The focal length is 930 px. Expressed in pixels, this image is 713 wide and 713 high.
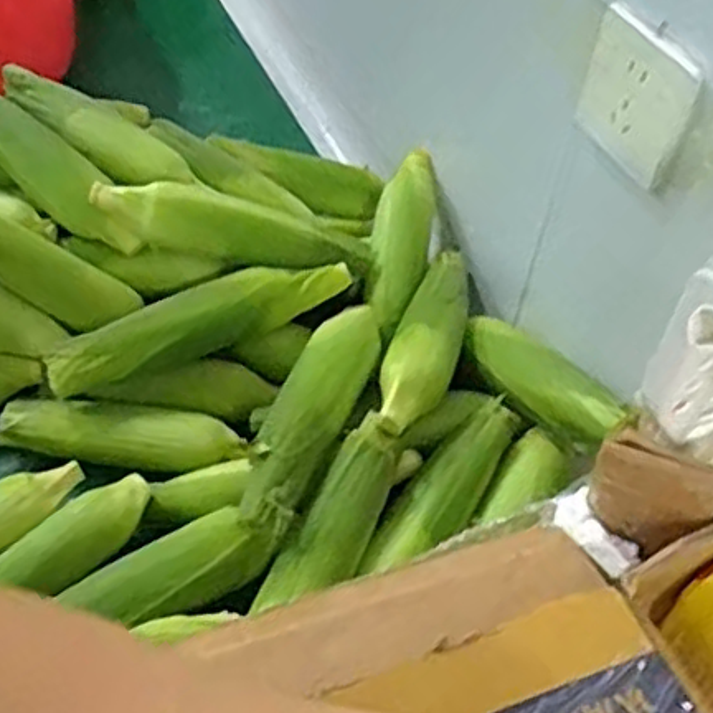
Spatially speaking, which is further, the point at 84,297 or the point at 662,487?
the point at 84,297

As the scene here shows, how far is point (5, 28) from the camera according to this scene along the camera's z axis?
1015 mm

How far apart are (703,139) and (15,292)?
0.531 meters

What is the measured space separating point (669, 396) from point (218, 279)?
0.479m

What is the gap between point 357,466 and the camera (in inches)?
27.73

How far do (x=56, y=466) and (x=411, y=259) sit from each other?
0.365 meters

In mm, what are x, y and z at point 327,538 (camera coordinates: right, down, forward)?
(-22, 132, 680)

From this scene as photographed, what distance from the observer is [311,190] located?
3.103ft

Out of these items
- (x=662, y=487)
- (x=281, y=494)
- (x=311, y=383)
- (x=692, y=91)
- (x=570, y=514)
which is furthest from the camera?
(x=311, y=383)

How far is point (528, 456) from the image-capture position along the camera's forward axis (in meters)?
0.767

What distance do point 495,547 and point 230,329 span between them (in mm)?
389

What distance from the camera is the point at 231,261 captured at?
819 mm

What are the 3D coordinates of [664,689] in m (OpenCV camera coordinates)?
(0.128, 0.139, 0.409)

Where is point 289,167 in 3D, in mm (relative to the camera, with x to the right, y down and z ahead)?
(-69, -192, 932)

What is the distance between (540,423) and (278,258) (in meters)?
0.266

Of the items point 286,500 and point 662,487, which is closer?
point 662,487

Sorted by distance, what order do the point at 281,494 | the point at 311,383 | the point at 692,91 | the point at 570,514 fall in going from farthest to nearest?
the point at 311,383 → the point at 281,494 → the point at 692,91 → the point at 570,514

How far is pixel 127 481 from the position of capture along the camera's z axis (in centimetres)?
72.8

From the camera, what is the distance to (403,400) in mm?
724

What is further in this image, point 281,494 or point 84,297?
point 84,297

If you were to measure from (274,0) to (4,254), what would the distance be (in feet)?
2.799

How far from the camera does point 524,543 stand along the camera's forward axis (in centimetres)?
46.1

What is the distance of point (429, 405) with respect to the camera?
74.7 cm
